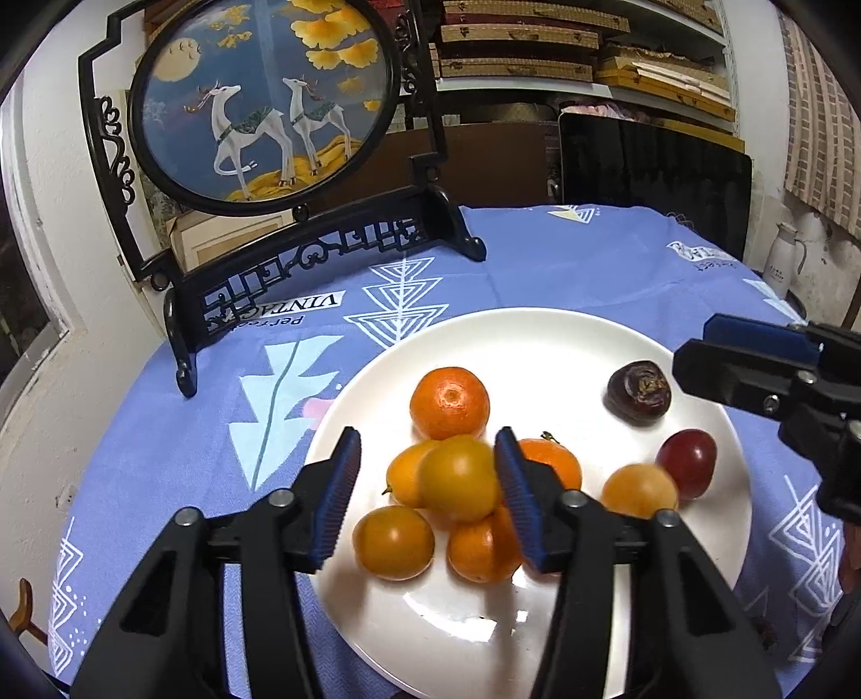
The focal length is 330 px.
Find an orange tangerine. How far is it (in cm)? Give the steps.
Pixel: (450, 403)
Edges: (409, 407), (488, 398)
Span in pixels = √((488 − 409)² + (407 − 398)²) = 80 px
True span ≈ 4.4 cm
Distance = focal length × true span ÷ span in pixels = 330 × 4.4 ÷ 80 = 18.2 cm
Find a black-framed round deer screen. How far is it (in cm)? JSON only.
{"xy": [263, 97], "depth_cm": 23.3}
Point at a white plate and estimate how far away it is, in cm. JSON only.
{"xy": [537, 344], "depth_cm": 24.0}
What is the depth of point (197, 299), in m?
0.31
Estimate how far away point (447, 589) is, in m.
0.13
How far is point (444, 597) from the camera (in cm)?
12.8
